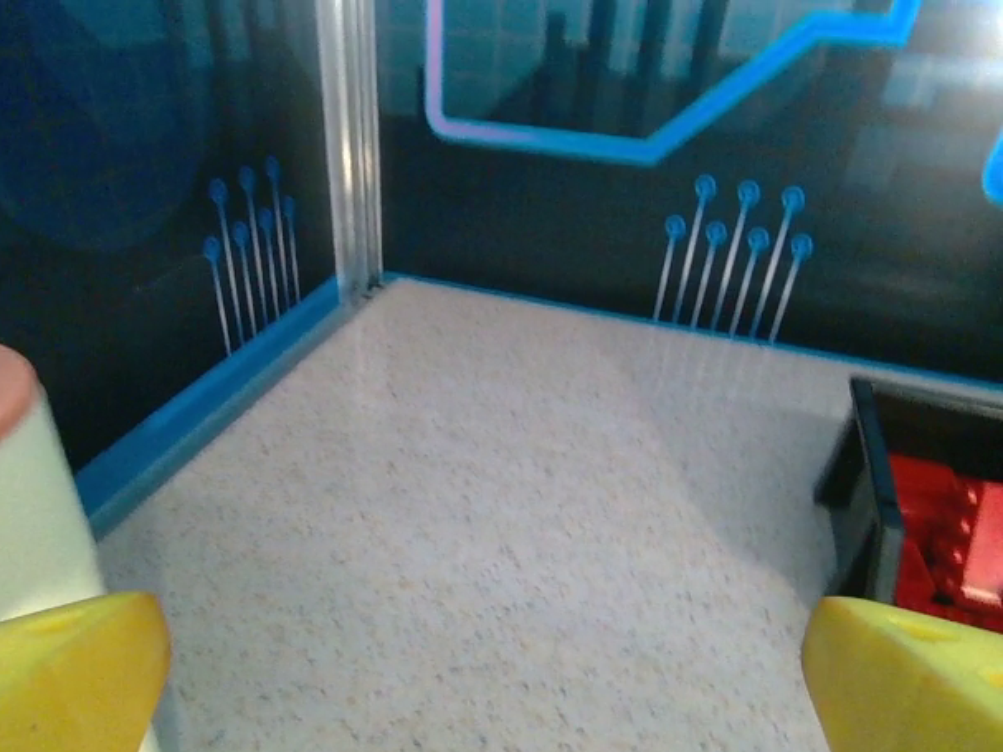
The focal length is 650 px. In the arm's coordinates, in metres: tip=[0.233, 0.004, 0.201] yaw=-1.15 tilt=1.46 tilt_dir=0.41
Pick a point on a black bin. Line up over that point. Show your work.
Black bin: at (873, 496)
Going straight down, the gripper lands: below the image
Offset right in the image ≈ 0.194 m
Offset up in the image ≈ 0.173 m
Image right, in the arm's axes = (cos(yaw), sin(yaw)) = (cos(-1.15), sin(-1.15)) = (0.408, -0.913)
Image up, in the arm's axes = (-sin(yaw), cos(yaw)) = (0.913, 0.408)
Move = offset right · image right + offset up · image up = 0.194 · (0.408, -0.913) + 0.173 · (0.913, 0.408) = (0.237, -0.107) m
Goal = tip + move = (0.233, 0.004) + (0.237, -0.107) = (0.470, -0.103) m
Distance to move = √(0.237² + (-0.107)²) = 0.260 m
Lined up before moving (within 0.02 m)? 0.260 ≥ 0.02, so no
